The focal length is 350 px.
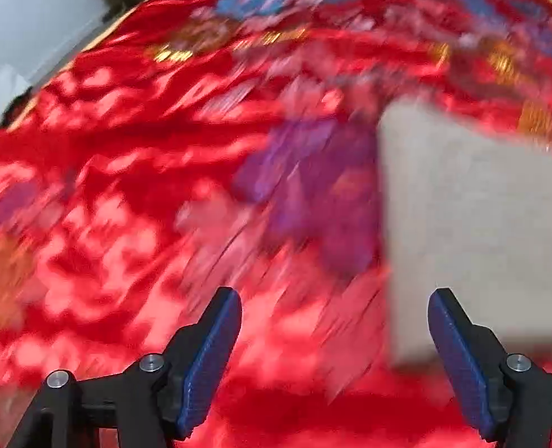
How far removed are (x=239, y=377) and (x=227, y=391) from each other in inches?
0.52

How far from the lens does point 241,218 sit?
0.282 m

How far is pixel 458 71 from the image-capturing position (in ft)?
1.264

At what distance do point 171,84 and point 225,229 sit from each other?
0.232 m

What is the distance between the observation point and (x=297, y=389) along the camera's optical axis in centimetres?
20.2

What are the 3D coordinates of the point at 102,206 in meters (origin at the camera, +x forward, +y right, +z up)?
(0.299, -0.168, 0.014)

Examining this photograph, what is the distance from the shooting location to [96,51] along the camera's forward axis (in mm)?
518

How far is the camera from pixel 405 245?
0.730ft

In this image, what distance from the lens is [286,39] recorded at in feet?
1.423

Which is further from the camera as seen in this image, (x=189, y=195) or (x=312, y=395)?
(x=189, y=195)

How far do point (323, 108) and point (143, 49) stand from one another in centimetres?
34.6

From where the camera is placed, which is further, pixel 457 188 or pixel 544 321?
pixel 457 188

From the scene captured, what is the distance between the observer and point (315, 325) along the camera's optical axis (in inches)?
8.94

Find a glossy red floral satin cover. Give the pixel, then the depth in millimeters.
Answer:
(124, 237), 278 millimeters

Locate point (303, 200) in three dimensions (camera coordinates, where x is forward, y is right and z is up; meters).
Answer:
(0.289, 0.023, 0.020)

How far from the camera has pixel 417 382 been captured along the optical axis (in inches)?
7.67

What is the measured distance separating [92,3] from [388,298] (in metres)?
2.843

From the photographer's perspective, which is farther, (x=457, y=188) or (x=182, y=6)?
(x=182, y=6)
